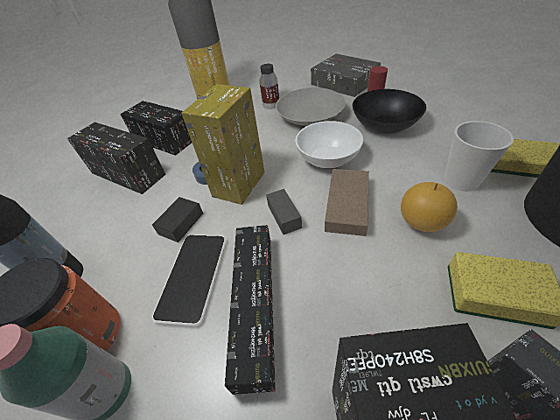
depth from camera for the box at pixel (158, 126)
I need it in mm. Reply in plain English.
The box at pixel (158, 126) appears at a camera distance of 594 millimetres.
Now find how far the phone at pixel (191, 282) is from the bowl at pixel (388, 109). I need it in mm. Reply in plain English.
The Euclidean distance from the bowl at pixel (388, 109) to the phone at pixel (191, 282) measures 556 millimetres.
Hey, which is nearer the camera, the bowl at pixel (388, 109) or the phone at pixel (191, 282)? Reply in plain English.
Between the phone at pixel (191, 282) and the bowl at pixel (388, 109), the nearer to the camera turns out to be the phone.
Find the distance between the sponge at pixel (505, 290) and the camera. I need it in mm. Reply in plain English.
As far as I can tell, the sponge at pixel (505, 290) is 333 millimetres from the camera.
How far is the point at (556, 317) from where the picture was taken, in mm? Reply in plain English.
The point at (556, 317) has a depth from the camera of 314 millimetres.
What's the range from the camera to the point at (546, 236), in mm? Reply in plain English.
The point at (546, 236) has a depth from the camera of 413 millimetres.
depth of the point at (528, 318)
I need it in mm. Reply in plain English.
The point at (528, 318) appears at a camera distance of 327 millimetres.
